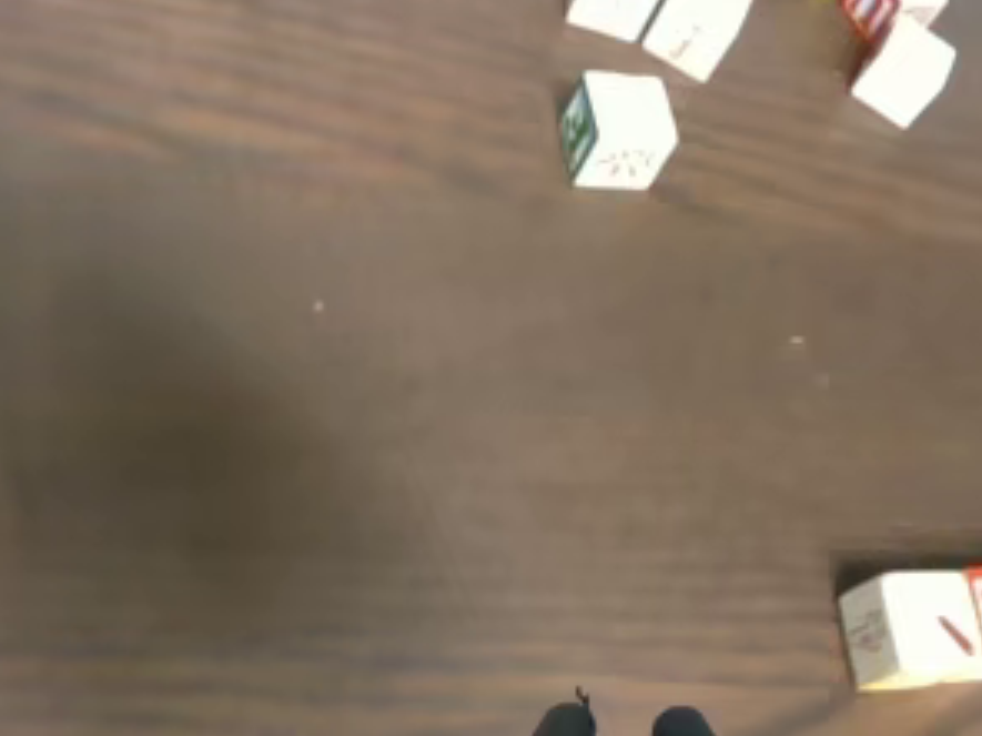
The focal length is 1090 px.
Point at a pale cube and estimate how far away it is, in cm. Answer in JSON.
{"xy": [700, 14], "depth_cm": 41.8}
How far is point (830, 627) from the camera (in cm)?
35.2
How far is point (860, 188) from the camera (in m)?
0.453
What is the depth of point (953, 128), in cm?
49.6
